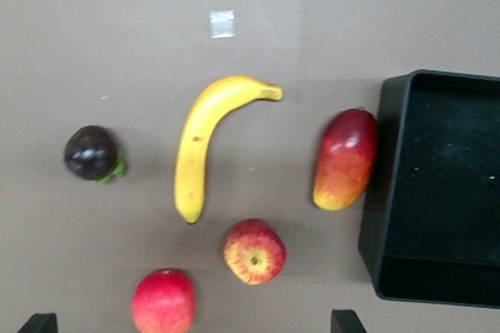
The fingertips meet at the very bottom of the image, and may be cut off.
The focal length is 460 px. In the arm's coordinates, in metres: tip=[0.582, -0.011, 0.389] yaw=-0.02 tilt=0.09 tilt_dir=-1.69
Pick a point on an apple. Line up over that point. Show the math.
Apple: pixel (253, 248)
Spot straight below the gripper: (220, 141)
Offset right in the image ≈ 0.035 m
Offset up in the image ≈ -0.111 m
Image right, in the arm's axes = (cos(yaw), sin(yaw)) = (cos(-0.02), sin(-0.02)) = (1.000, -0.020)
Image up, in the arm's axes = (-sin(yaw), cos(yaw)) = (0.020, 1.000)
Move = offset right * image right + offset up * image up = 0.035 * (1.000, -0.020) + (-0.111) * (0.020, 1.000) = (0.033, -0.112) m
Target = tip + move = (0.582, -0.011) + (0.033, -0.112) = (0.615, -0.123) m
Distance to move = sqrt(0.033^2 + (-0.112)^2) = 0.117 m
Lined up before the move (within 0.02 m)? 0.117 >= 0.02, so no
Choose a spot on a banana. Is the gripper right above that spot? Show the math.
Banana: pixel (229, 93)
Spot straight below the gripper: (220, 141)
Offset right in the image ≈ 0.012 m
Offset up in the image ≈ 0.059 m
Image right, in the arm's axes = (cos(yaw), sin(yaw)) = (cos(-0.02), sin(-0.02)) = (1.000, -0.020)
Image up, in the arm's axes = (-sin(yaw), cos(yaw)) = (0.020, 1.000)
Move = offset right * image right + offset up * image up = 0.012 * (1.000, -0.020) + 0.059 * (0.020, 1.000) = (0.013, 0.059) m
Target = tip + move = (0.582, -0.011) + (0.013, 0.059) = (0.595, 0.048) m
Distance to move = sqrt(0.013^2 + 0.059^2) = 0.060 m
Lined up (within 0.02 m)? 0.060 >= 0.02, so no
